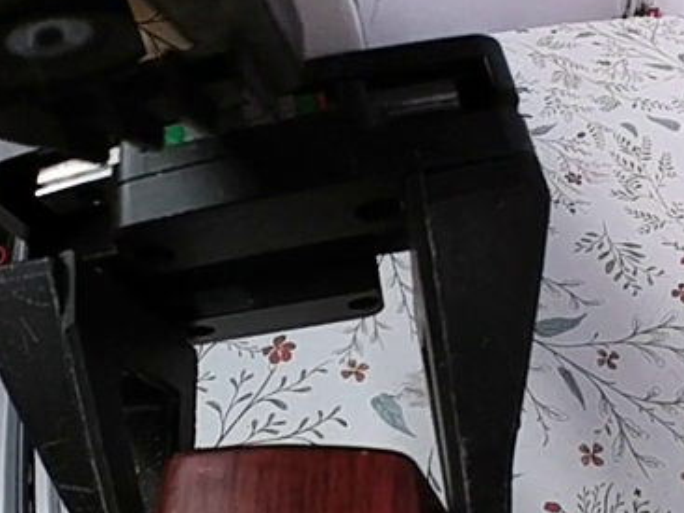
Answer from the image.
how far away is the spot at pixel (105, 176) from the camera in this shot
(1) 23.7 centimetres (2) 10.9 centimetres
2

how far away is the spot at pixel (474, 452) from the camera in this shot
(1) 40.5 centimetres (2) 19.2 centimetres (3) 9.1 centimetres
3

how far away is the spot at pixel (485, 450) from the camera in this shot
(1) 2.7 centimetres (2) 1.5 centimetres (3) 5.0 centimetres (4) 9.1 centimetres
4

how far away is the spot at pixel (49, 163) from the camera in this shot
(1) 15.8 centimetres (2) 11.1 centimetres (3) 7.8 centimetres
2

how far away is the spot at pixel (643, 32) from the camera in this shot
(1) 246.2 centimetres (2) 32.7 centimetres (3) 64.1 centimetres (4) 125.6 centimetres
3

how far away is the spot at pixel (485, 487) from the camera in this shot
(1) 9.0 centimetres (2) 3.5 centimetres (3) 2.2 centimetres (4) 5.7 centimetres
1

